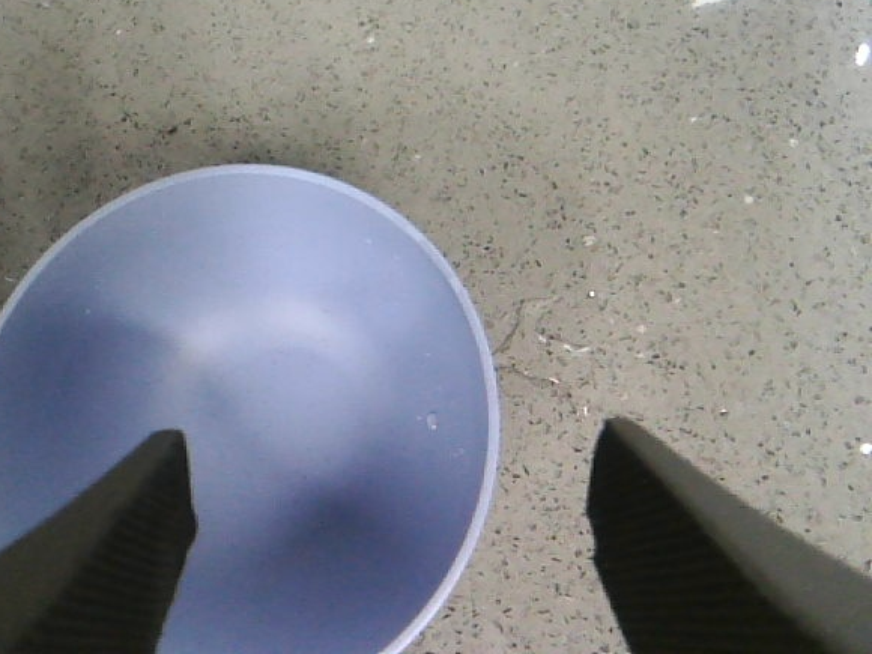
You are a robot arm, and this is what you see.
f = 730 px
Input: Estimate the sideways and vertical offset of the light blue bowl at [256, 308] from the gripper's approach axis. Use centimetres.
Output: 5.2 left / 3.8 down
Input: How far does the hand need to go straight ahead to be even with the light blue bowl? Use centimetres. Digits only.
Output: 15.9
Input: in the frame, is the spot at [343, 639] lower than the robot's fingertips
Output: yes
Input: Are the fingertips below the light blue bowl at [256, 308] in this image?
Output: yes
